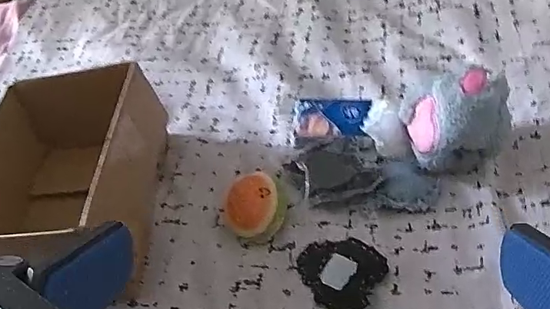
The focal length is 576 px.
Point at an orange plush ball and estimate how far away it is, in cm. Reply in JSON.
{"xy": [253, 202], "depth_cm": 44.7}
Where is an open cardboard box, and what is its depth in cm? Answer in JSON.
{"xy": [53, 165], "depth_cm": 55.0}
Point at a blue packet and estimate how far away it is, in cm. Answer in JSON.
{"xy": [331, 118], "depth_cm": 52.3}
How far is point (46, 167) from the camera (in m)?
0.549
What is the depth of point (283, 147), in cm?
53.2
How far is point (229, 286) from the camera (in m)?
0.423
